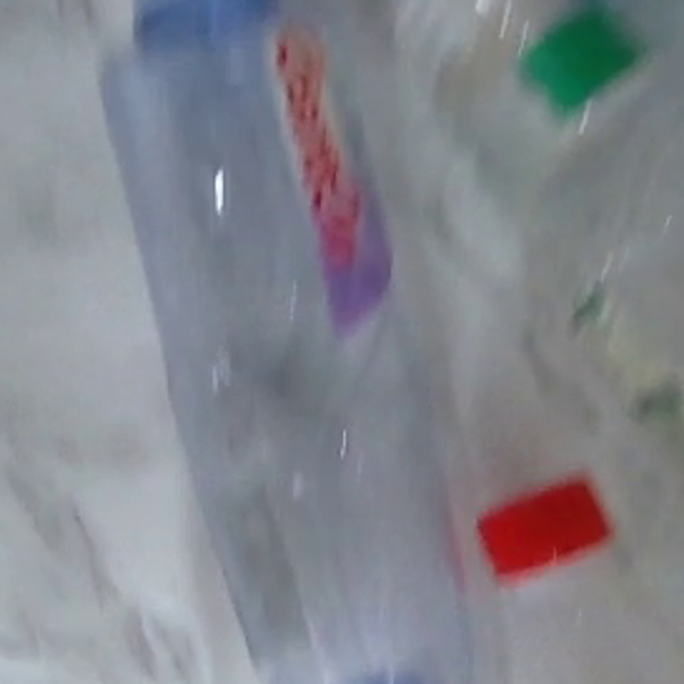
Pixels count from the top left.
Pick the item nearer the photo's left edge: the red cap near [557, 522] or the bottle near [299, 397]?
1. the red cap
2. the bottle
2
If you swept your eyes down from the top edge of the picture, which of the red cap near [557, 522] or the bottle near [299, 397] would you come to first?
1. the bottle
2. the red cap
1
Imagine showing someone this image flipped left-to-right; which object would they see farther right, the bottle near [299, 397] or the red cap near [557, 522]?
1. the red cap
2. the bottle
2
